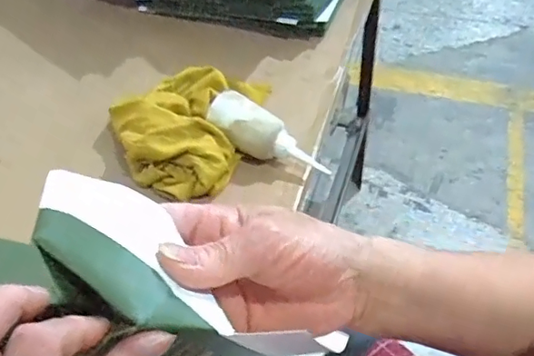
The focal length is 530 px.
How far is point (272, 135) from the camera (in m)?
0.647
